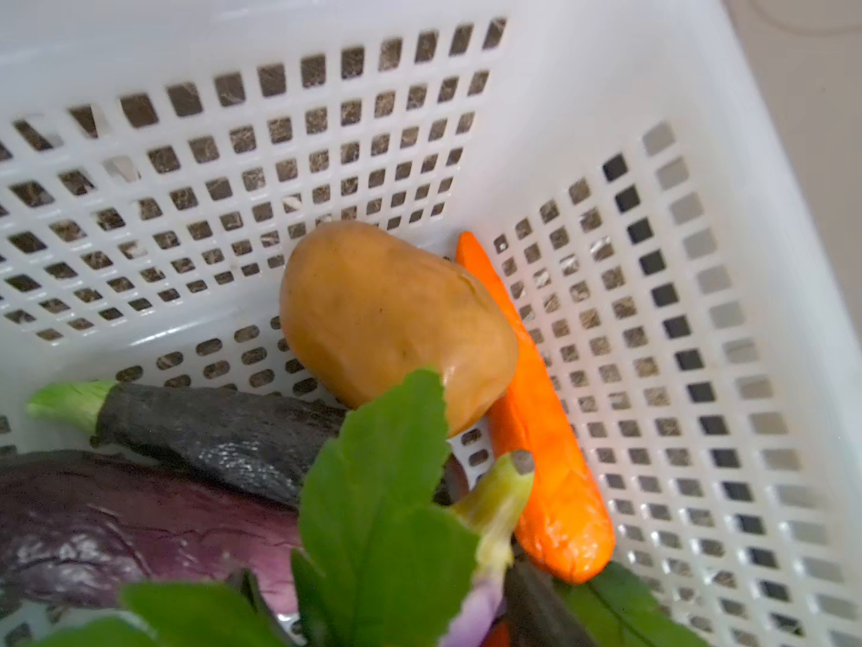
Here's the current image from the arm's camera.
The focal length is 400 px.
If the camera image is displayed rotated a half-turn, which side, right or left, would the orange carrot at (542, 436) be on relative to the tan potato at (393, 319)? left
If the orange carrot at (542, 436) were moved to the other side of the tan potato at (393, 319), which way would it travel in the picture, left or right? left
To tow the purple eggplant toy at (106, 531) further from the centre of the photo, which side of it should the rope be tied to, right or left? left
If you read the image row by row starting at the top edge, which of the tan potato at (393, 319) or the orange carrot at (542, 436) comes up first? the tan potato
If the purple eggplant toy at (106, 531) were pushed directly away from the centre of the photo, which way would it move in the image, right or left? left
